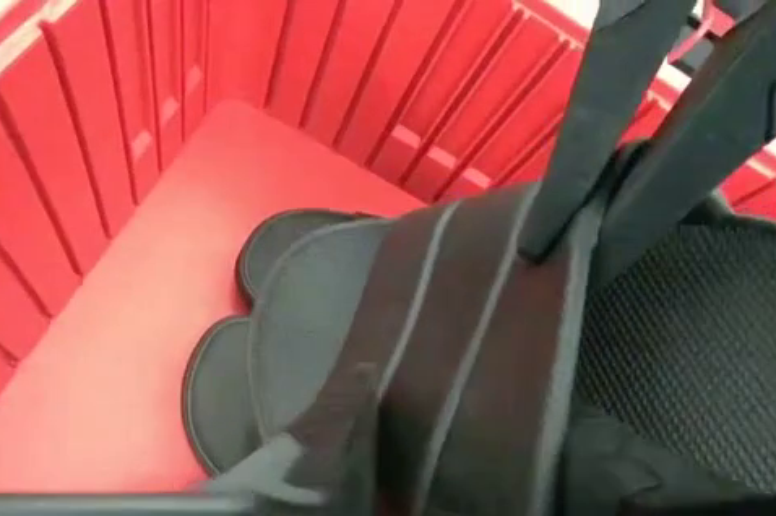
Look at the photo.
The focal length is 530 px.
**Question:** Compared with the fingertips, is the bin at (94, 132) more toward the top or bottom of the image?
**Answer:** top

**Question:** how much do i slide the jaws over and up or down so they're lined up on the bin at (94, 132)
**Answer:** left: 0.157 m and up: 0.041 m

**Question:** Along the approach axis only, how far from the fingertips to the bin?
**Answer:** 0.180 m

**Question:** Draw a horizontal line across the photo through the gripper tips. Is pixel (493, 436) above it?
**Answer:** no

